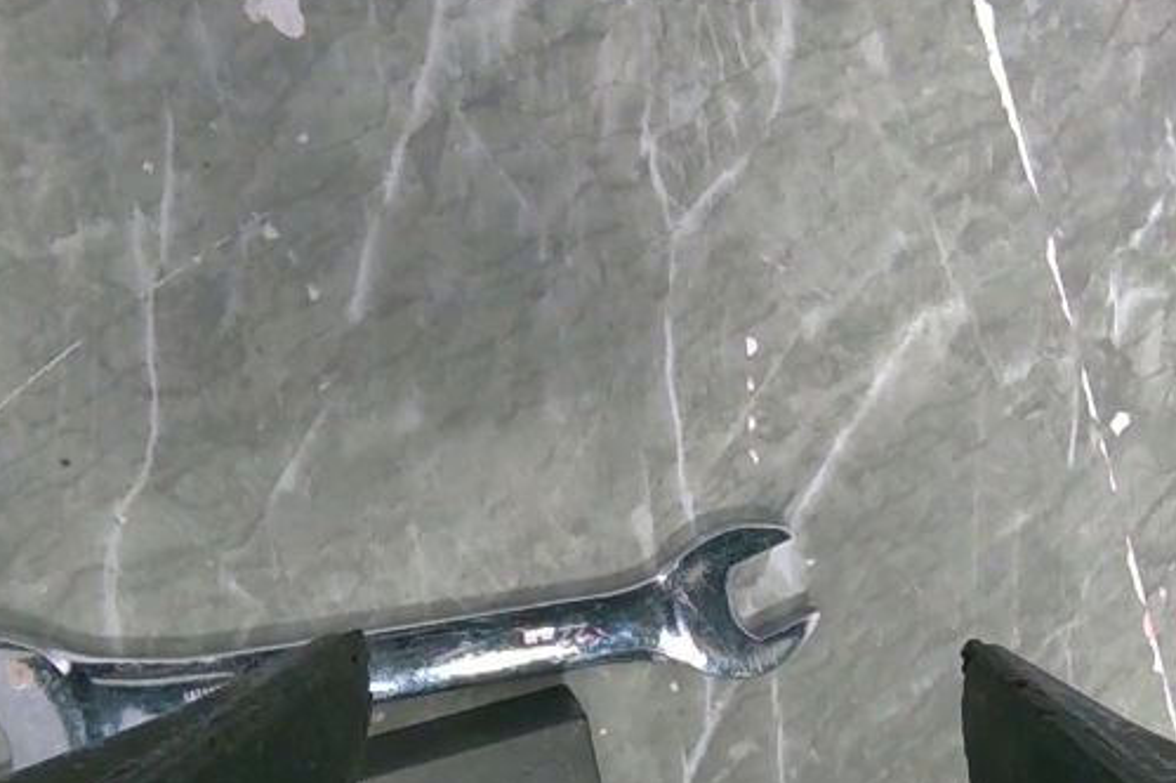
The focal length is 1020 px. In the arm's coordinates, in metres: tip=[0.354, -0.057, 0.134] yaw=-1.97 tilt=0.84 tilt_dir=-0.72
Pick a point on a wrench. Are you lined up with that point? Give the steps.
Wrench: pixel (57, 696)
Spot straight below the gripper: (525, 560)
Error right in the picture ~ -0.107 m
Error up in the picture ~ -0.028 m
Picture right, in the arm's axes = (cos(yaw), sin(yaw)) = (cos(-1.97), sin(-1.97)) = (-0.389, -0.921)
Picture up, in the arm's axes = (-sin(yaw), cos(yaw)) = (0.921, -0.389)
Move = error right * picture right + error up * picture up = -0.107 * (-0.389, -0.921) + (-0.028) * (0.921, -0.389) = (0.016, 0.109) m
New position = tip + move = (0.354, -0.057) + (0.016, 0.109) = (0.370, 0.052) m
Distance to move = sqrt(0.016**2 + 0.109**2) = 0.110 m
Lined up (within 0.02 m)? 0.110 >= 0.02, so no
